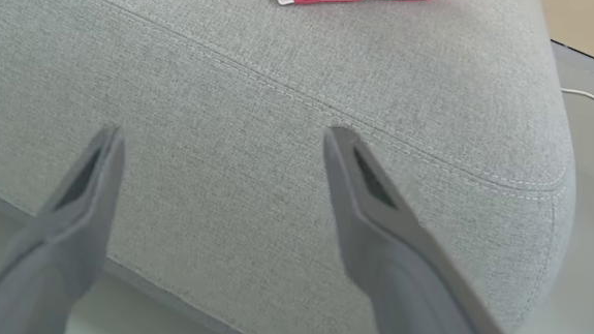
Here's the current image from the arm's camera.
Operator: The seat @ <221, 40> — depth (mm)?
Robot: 321 millimetres
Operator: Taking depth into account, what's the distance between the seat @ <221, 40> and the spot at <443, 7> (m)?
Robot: 0.191 metres
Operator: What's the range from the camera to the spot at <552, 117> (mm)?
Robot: 381 millimetres
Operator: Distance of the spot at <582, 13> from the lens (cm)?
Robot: 140.5 centimetres
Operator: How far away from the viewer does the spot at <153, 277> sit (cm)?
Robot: 40.9 centimetres
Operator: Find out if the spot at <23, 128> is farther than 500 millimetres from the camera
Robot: nope
